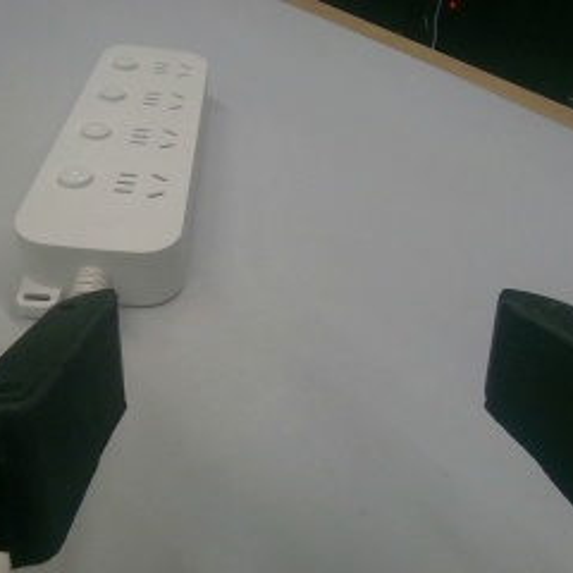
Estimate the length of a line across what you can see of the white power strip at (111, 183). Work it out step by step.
Actual size: about 6.7 cm
Endpoints: (39, 176), (189, 192)
Apparent size = sqrt((189 - 39)^2 + (192 - 176)^2) = 151 px
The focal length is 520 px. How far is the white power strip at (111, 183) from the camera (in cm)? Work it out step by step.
Distance = focal length * actual size / apparent size = 520 * 6.7 / 151 = 23.1 cm
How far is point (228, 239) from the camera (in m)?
0.263
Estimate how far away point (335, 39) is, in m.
0.487
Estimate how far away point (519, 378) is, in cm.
8.8
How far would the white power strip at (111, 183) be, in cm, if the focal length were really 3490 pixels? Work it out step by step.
Distance = focal length * actual size / apparent size = 3490 * 6.7 / 151 = 154.9 cm
